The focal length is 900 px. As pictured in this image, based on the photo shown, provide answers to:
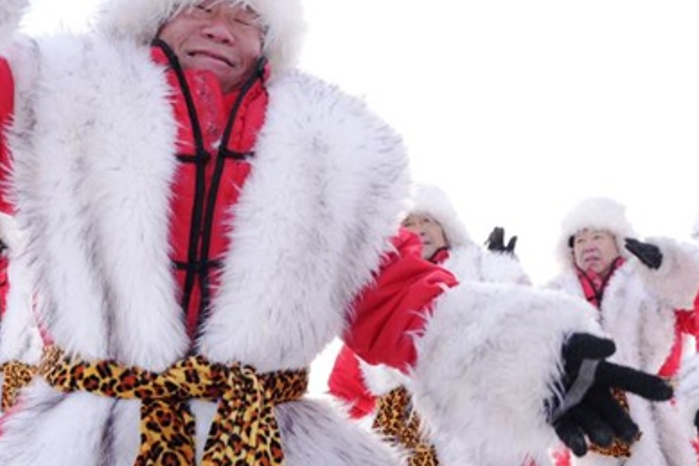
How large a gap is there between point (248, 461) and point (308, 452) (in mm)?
179

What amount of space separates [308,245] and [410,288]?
0.89ft

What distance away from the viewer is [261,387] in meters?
1.52

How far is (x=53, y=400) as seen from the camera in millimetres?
1558

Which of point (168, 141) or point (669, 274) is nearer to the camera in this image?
point (168, 141)

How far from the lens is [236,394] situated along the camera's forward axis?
4.89 ft

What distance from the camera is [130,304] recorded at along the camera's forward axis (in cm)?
152

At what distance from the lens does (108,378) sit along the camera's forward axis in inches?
59.3

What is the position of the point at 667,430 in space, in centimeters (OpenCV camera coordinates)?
(138, 86, 393)

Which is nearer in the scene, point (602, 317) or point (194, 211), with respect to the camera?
point (194, 211)

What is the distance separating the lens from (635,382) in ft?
4.90

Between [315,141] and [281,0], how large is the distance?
1.40 ft

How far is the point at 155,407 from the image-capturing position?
58.1 inches

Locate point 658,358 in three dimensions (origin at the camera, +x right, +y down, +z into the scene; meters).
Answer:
(1.48, 0.60, 4.32)

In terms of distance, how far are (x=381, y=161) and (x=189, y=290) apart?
440 mm

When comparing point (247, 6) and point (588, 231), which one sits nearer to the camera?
point (247, 6)

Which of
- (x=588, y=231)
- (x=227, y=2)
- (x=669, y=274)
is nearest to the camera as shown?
(x=227, y=2)

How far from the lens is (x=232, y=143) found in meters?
1.72

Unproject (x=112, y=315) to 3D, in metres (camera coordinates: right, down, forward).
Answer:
(-0.40, 0.14, 1.53)

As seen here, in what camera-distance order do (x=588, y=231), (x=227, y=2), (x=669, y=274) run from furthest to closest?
(x=588, y=231) → (x=669, y=274) → (x=227, y=2)

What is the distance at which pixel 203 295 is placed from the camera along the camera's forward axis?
5.28ft

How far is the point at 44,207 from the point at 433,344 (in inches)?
29.0

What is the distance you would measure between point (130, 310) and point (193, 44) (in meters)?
0.63
